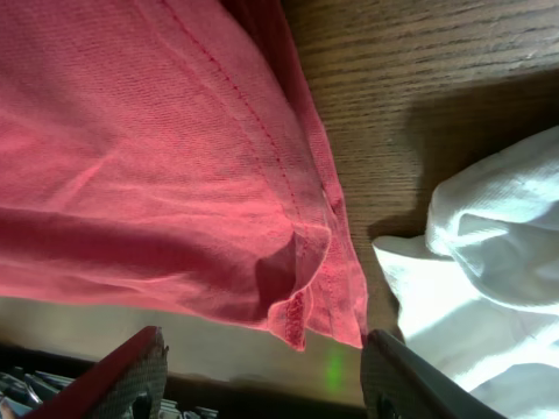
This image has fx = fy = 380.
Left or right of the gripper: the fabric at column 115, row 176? left
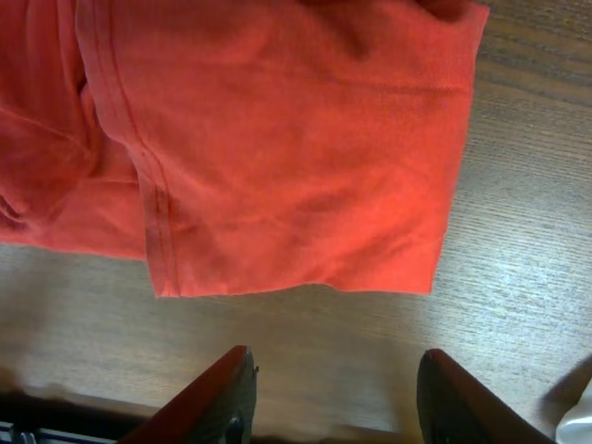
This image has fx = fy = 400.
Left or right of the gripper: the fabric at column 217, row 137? left
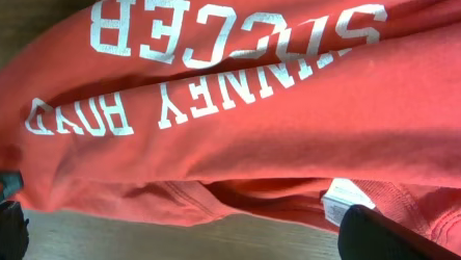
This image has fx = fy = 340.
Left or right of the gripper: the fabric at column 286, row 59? right
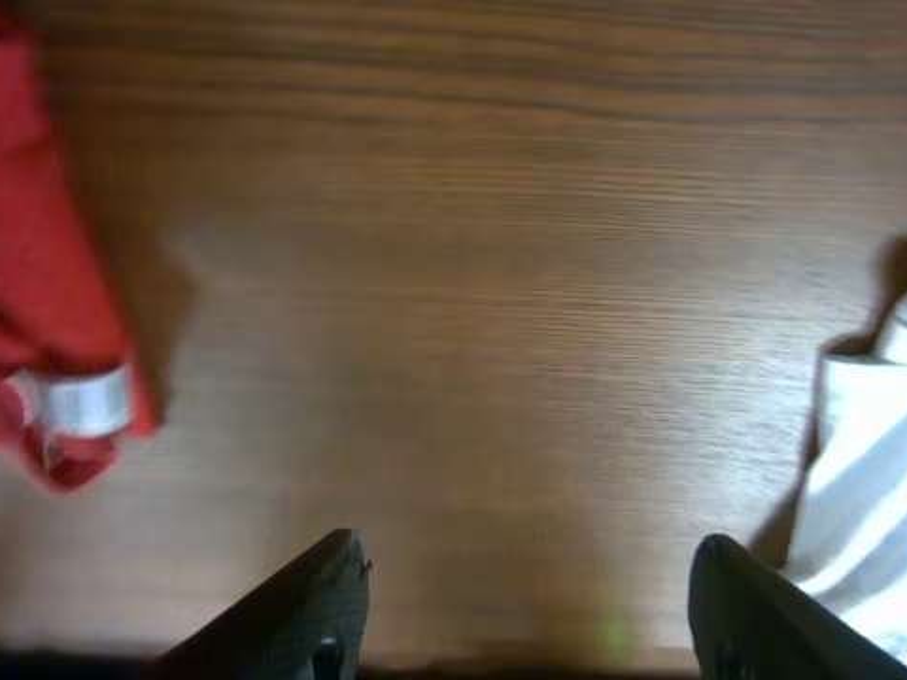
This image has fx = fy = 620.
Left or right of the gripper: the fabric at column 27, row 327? left
